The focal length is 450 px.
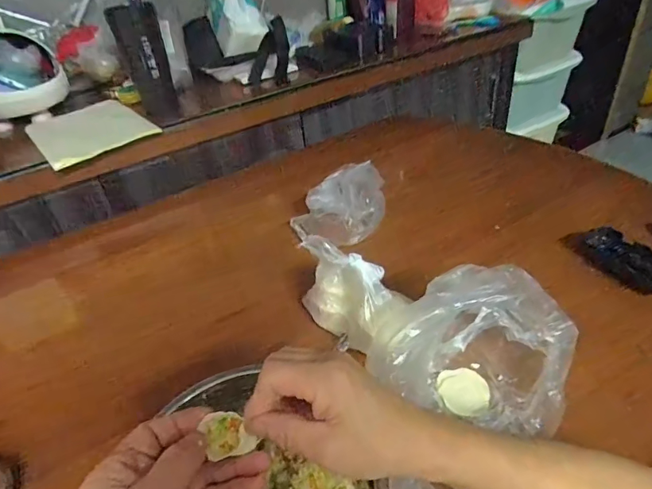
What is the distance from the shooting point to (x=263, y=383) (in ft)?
0.97

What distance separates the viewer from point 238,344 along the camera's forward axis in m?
1.05

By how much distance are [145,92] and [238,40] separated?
0.30 meters

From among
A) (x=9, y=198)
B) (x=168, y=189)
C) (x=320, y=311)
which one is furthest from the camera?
(x=168, y=189)

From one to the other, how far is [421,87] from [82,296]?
38.01 inches

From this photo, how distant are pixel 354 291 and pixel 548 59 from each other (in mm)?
1353

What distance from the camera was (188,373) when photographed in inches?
39.40

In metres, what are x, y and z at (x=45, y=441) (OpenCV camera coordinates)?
(-0.527, 0.372, 0.837)

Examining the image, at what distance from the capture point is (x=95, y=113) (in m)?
1.04

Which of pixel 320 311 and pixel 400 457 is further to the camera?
pixel 320 311

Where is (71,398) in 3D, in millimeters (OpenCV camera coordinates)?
(-504, 305, 884)

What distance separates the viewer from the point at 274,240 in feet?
3.58

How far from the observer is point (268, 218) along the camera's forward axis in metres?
1.08

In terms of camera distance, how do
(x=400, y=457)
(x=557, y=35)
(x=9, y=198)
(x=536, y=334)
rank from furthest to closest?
(x=557, y=35) > (x=9, y=198) > (x=536, y=334) > (x=400, y=457)

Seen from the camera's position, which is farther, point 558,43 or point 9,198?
point 558,43

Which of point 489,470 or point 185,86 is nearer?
point 489,470

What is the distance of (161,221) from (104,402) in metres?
0.40

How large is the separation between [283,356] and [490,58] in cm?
130.7

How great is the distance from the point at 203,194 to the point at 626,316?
0.81m

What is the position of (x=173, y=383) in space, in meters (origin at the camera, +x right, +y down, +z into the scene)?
(-0.339, 0.309, 0.990)

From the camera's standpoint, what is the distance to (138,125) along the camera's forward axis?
1076 millimetres

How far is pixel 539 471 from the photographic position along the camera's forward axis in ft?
0.96

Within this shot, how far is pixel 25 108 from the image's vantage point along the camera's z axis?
880 mm
